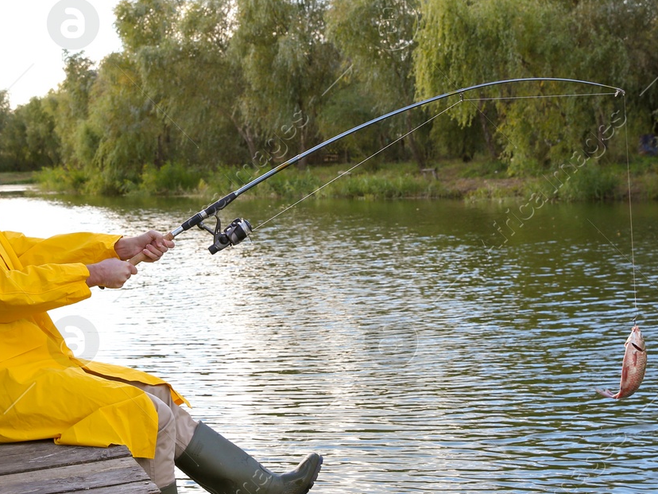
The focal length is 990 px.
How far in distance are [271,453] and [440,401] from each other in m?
1.69

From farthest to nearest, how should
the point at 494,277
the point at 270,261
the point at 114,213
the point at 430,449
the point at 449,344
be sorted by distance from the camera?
the point at 114,213
the point at 270,261
the point at 494,277
the point at 449,344
the point at 430,449

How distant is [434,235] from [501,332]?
311 inches

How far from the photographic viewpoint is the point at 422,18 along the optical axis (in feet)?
82.9

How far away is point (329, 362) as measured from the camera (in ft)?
28.1

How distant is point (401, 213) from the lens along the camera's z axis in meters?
22.6

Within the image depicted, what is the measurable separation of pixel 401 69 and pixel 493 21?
4316mm

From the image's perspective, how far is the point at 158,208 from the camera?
27.5 meters

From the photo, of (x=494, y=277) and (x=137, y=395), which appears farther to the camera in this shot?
(x=494, y=277)

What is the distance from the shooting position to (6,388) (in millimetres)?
3157

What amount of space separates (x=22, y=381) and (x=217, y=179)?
29.3 m

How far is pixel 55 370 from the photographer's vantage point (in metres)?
3.15

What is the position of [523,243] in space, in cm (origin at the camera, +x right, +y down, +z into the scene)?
(308, -8, 1622)

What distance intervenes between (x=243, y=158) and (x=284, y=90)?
596cm

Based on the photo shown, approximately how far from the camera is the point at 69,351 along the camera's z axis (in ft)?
11.1

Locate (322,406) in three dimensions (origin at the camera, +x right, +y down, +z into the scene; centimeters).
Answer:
(-6, 113, 715)

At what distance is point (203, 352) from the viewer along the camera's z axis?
9012 millimetres

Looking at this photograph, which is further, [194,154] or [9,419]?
[194,154]

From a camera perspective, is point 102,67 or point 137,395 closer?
point 137,395

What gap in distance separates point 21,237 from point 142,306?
26.5 feet

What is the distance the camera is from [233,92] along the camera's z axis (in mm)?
31998

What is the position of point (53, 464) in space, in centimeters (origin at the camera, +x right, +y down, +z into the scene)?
(-88, 69, 314)

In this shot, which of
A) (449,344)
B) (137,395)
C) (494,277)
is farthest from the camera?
(494,277)
